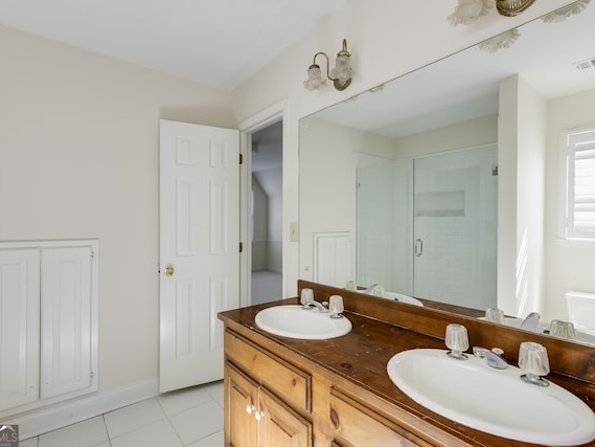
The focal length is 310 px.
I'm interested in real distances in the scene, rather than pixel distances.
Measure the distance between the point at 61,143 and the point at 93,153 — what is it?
17 centimetres

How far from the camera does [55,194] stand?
6.01 ft

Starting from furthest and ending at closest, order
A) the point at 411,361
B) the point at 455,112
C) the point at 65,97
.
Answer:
1. the point at 65,97
2. the point at 455,112
3. the point at 411,361

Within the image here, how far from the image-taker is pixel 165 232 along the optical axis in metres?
2.15

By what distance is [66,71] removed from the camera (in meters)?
1.87

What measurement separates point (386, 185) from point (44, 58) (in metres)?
2.15

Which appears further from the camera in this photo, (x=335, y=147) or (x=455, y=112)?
(x=335, y=147)

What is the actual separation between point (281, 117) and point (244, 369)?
1.55m

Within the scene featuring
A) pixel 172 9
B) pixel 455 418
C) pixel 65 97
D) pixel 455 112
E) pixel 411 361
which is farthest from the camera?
pixel 65 97

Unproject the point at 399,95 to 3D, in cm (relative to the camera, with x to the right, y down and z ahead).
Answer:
(45, -56, 136)

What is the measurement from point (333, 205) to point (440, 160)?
0.62 metres

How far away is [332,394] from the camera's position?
0.92 metres

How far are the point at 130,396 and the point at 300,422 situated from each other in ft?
5.44

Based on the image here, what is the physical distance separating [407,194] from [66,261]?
2.02 meters

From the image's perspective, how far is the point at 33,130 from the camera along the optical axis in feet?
5.79

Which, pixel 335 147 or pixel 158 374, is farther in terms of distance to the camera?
pixel 158 374

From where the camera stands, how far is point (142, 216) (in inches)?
84.4

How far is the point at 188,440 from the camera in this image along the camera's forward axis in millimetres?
1738

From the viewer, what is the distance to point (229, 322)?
1.41m

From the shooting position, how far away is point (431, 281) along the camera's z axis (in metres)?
1.28

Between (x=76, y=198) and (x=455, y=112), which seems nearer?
(x=455, y=112)

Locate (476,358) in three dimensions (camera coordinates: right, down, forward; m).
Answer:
(0.55, 0.41, 0.96)

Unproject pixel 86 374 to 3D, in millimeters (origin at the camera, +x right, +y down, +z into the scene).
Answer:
(-1363, 971, 1919)
